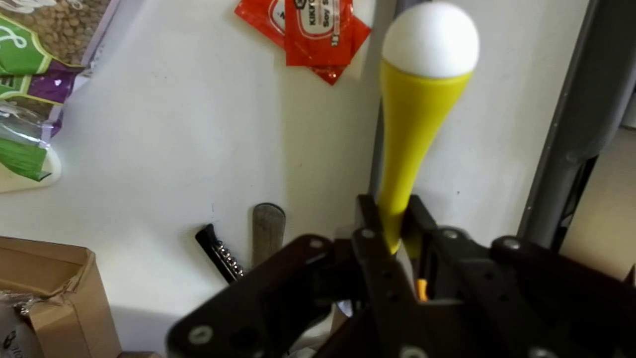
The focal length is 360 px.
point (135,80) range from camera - 27cm
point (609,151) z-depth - 20cm
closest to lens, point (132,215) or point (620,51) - point (620,51)
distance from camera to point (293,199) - 30cm
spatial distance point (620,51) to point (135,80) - 30cm
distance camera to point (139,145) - 30cm
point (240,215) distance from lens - 31cm
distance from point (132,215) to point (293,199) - 15cm
